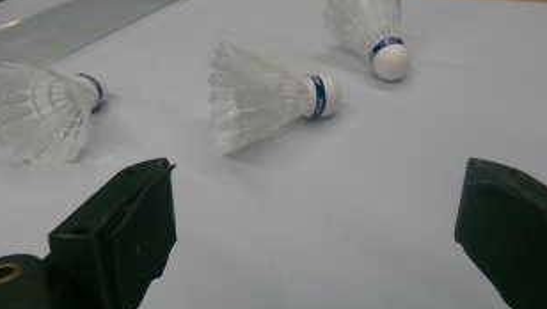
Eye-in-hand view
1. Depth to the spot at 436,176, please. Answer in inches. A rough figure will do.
8 in
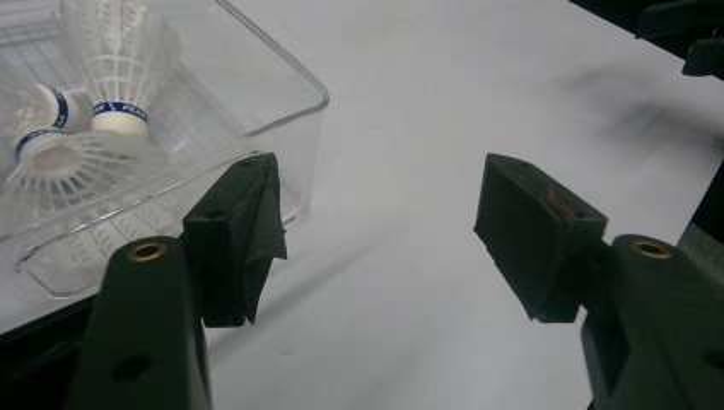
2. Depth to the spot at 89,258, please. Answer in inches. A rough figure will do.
7 in
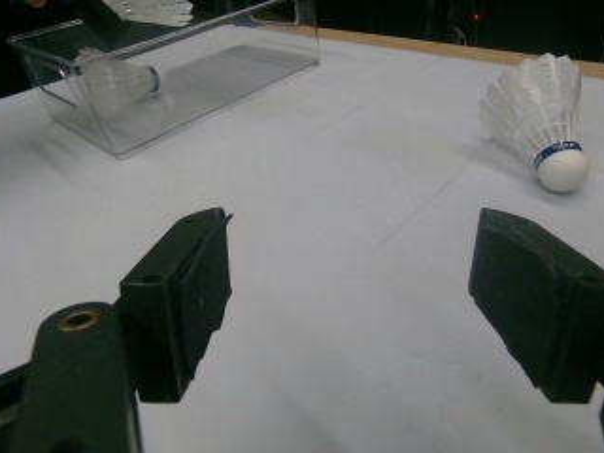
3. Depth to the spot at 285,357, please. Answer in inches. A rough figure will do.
7 in
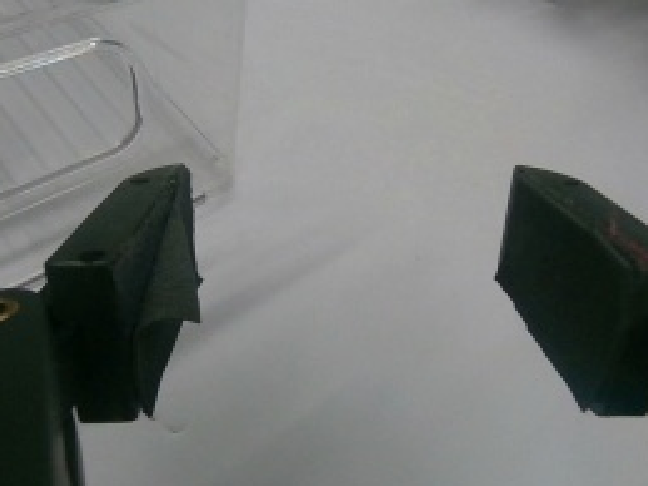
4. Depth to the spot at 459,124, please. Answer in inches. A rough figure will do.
9 in
